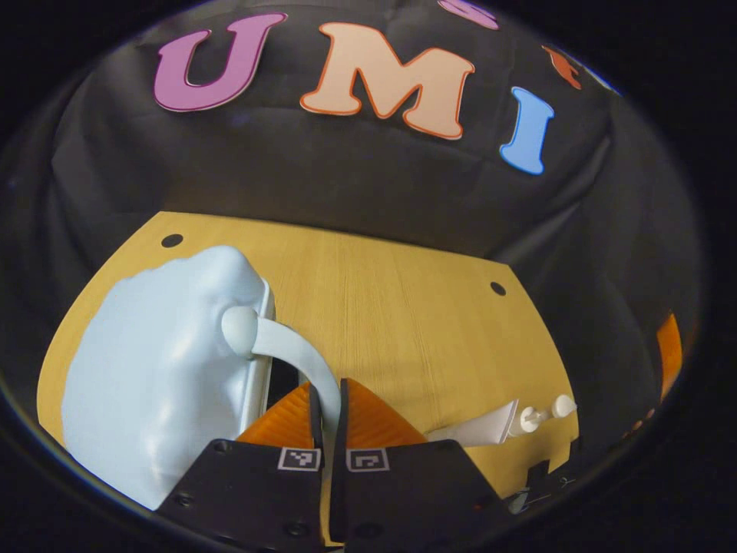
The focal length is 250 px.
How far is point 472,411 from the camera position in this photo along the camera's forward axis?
0.332 m

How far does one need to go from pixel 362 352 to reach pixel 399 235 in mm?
388

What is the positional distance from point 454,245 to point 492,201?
185 mm

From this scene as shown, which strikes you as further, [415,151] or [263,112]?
[415,151]

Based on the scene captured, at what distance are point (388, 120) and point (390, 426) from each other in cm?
53.8

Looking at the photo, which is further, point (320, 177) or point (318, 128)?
point (320, 177)

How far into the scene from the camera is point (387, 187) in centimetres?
53.4

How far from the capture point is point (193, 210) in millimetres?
497

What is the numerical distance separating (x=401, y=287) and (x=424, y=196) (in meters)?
0.261

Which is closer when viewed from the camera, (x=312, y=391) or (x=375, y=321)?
(x=312, y=391)

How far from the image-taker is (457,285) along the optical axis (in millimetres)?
580

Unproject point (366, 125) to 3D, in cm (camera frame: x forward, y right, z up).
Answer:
(41.0, 0.8, 34.6)

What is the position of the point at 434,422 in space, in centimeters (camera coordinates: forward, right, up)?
(30.5, 10.9, -24.9)

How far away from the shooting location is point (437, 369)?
0.385 meters

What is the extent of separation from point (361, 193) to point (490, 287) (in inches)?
17.18

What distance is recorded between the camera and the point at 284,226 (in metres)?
0.572

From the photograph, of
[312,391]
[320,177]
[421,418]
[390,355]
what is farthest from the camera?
[320,177]

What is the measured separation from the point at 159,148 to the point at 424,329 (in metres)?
0.744

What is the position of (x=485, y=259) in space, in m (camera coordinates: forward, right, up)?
(0.722, 0.376, 0.060)

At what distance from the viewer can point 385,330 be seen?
42.3 centimetres

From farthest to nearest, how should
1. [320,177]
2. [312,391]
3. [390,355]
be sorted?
[320,177] > [390,355] > [312,391]

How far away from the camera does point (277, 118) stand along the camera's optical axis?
0.366 m

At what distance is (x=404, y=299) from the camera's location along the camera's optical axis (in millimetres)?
498
